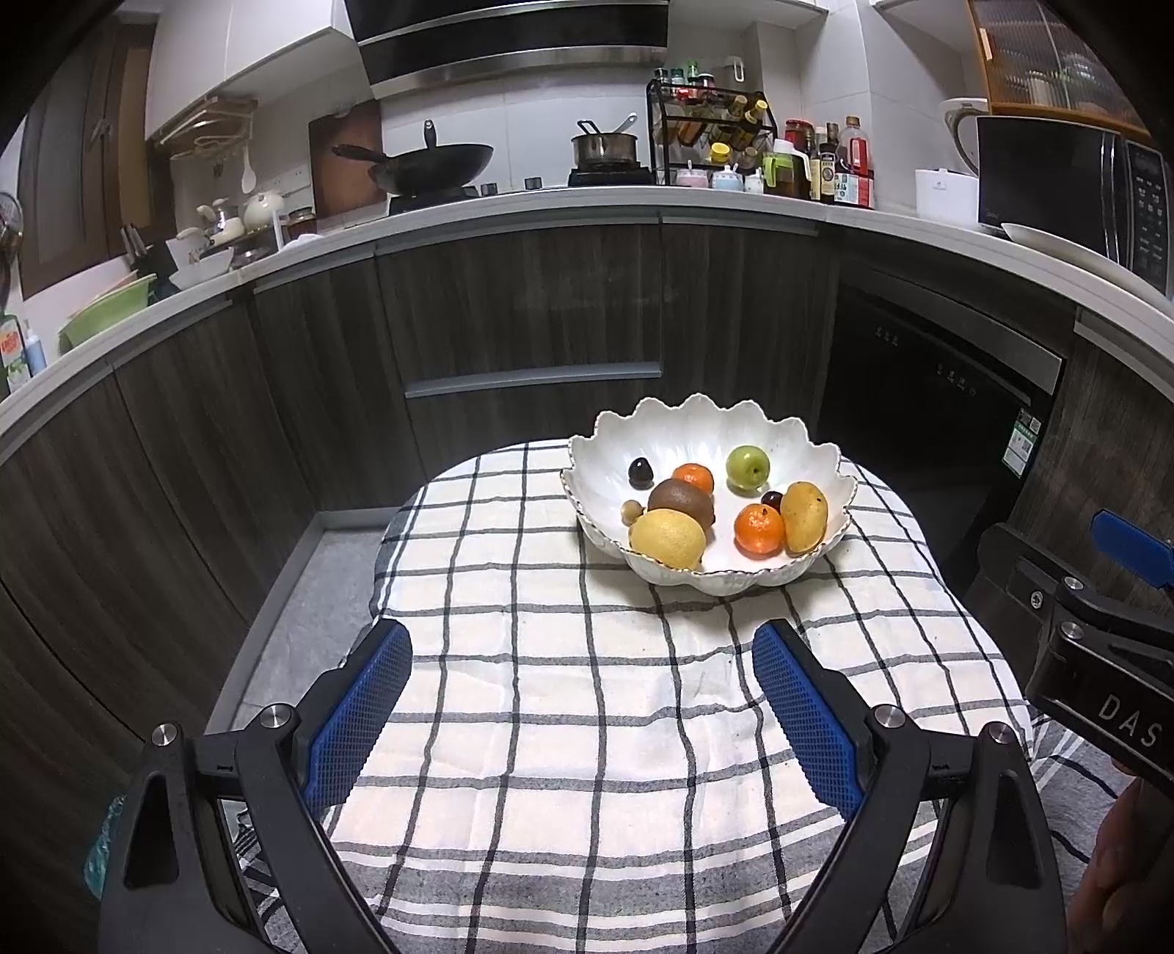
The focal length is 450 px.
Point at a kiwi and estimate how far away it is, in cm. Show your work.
Pixel: (682, 499)
Edges: (652, 491), (713, 511)
Apparent span = sqrt((713 - 652)^2 + (511 - 491)^2) = 64 px
Real span: about 5.9 cm
Depth = focal length * real span / apparent span = 450 * 5.9 / 64 = 41.5 cm
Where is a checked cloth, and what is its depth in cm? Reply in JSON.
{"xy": [587, 696], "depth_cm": 30.5}
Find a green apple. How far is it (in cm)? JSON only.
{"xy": [748, 466], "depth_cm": 45.0}
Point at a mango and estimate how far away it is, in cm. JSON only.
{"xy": [803, 516], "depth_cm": 36.8}
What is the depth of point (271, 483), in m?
0.952
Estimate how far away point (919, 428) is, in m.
0.616
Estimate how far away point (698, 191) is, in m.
0.706
